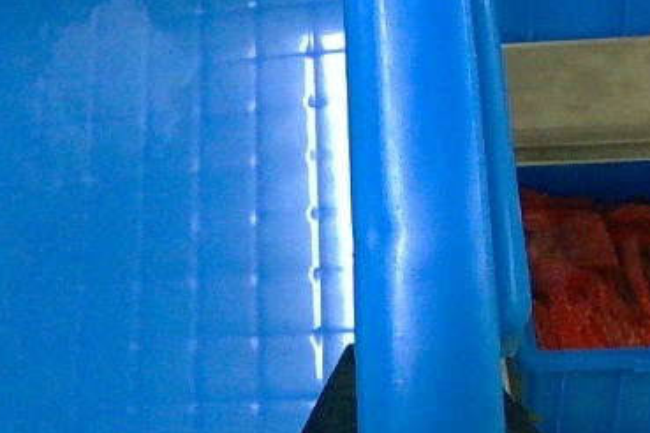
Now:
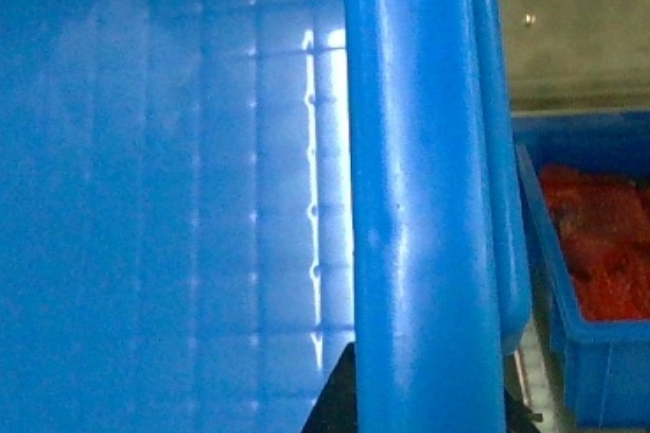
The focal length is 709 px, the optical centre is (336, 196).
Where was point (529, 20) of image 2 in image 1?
hidden
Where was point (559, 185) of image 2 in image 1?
[527, 209]
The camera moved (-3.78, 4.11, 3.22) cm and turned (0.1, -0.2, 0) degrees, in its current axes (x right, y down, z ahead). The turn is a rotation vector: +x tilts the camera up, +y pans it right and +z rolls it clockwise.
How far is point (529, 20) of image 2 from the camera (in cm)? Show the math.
Match in image 1: hidden, so can't triangulate
Depth by eye: about 51.6 cm
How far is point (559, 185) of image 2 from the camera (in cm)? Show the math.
Match in image 1: (527, 209)
Lens distortion: small
With the camera's turn undone = (527, 209) rotated by (-0.1, 0.2, 0) degrees = (530, 210)
Parallax in x = 530 - 559 = -29 px
Pixels from centre = 530 - 336 = 194 px
Depth = (focal length * move right - pixels from centre * move ahead) / parallax = (709 * (-3.78) - 194 * 3.22) / (-29) = (-2680.02 - 624.68) / (-29) = -3304.7 / (-29) = 114.0 cm
